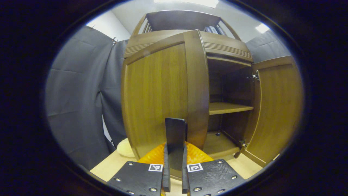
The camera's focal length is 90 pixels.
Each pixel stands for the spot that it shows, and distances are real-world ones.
Question: So how far is point <218, 40> from point <207, 46>? A rough figure will do. Don't use digits.
Answer: nine centimetres

Question: Would you say point <207, 46> sits under 16 centimetres away from the camera?
Answer: no

Question: Range to point <218, 40>? A rough figure will do. Don't use digits.
Answer: twenty-six centimetres

